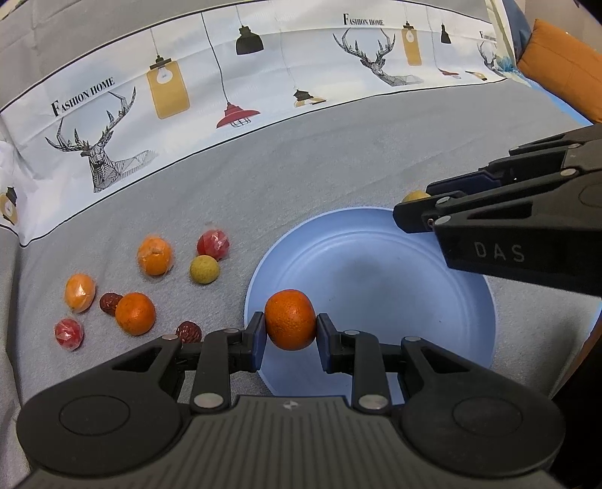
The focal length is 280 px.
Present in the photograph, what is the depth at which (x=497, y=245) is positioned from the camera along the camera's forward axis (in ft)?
0.229

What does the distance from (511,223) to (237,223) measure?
26.1 centimetres

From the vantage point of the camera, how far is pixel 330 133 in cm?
38.8

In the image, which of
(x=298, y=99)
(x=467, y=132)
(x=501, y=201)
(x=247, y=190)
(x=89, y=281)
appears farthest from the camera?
(x=298, y=99)

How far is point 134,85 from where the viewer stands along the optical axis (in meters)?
0.376

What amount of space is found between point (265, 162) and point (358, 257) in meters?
0.189

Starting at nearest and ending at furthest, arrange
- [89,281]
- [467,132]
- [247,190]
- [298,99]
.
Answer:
[89,281], [247,190], [467,132], [298,99]

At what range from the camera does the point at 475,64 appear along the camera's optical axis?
642 millimetres

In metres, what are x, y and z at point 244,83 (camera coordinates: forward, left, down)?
(0.448, 0.090, -0.311)

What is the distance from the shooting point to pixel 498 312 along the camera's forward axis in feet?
0.652

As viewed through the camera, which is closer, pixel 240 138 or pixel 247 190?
pixel 247 190

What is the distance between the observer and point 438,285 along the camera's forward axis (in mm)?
220

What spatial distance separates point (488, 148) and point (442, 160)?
12.0 cm

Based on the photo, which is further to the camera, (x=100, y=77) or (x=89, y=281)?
(x=100, y=77)

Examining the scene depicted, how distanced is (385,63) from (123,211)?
0.649 metres

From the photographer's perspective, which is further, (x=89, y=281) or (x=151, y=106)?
(x=151, y=106)

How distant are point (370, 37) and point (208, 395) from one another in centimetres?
72.7

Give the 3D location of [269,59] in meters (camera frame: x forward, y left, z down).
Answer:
(0.447, 0.045, -0.367)

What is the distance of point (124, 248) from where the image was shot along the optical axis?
0.927 ft

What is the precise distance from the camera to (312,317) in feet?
0.474

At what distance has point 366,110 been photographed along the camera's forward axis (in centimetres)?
43.2

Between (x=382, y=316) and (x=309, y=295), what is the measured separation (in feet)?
0.206

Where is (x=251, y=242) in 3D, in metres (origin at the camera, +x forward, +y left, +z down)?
(0.276, 0.041, -0.008)
